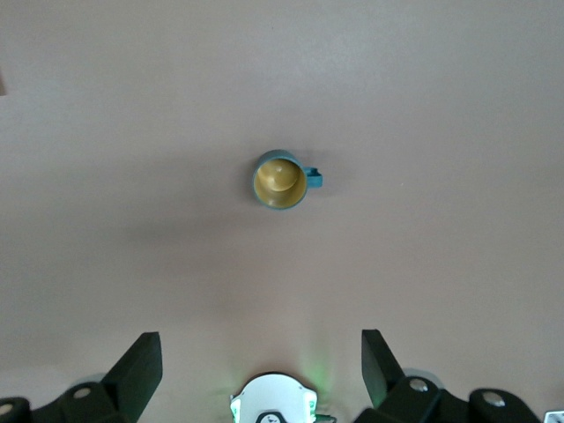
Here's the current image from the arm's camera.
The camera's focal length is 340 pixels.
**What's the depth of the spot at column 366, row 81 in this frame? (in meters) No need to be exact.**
0.54 metres

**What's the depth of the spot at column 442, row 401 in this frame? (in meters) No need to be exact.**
0.10 metres

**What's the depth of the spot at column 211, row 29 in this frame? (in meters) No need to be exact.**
0.51 metres

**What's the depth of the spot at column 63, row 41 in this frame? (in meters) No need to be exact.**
0.51 metres

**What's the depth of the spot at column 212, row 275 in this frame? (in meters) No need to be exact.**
0.65 metres

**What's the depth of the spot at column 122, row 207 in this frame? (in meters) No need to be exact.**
0.60 metres

